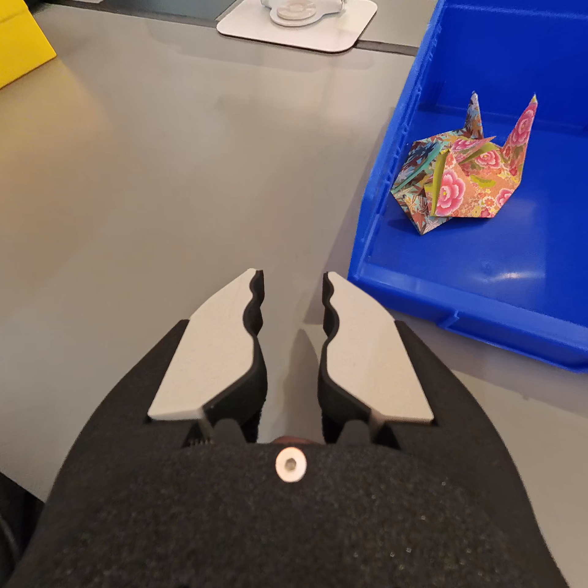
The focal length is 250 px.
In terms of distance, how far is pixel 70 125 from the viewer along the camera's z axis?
314 millimetres

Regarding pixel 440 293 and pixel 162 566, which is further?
pixel 440 293

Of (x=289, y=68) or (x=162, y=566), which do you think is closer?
(x=162, y=566)

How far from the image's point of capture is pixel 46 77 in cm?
36.5

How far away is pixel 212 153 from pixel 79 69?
30.2 cm

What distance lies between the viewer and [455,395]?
67 mm

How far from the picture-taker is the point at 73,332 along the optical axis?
7.87 inches

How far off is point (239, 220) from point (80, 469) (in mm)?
217

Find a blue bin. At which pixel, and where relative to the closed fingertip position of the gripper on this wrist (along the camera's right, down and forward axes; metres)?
(477, 302), offset (0.105, 0.015, -0.002)

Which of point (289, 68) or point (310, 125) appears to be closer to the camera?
point (310, 125)

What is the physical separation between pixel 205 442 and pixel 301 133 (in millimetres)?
317

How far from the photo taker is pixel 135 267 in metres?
0.22

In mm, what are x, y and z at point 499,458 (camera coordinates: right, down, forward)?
(45, 36, 54)

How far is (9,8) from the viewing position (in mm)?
327

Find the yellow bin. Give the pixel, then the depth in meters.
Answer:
(19, 47), 0.350 meters

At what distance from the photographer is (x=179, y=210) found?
0.812 ft

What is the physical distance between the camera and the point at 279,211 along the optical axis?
0.24 m

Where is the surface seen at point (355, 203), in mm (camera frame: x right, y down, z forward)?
(60, -88, 240)

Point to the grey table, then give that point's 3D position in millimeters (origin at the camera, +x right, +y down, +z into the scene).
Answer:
(159, 190), at (-142, -109, 260)

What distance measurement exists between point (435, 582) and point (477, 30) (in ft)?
1.26
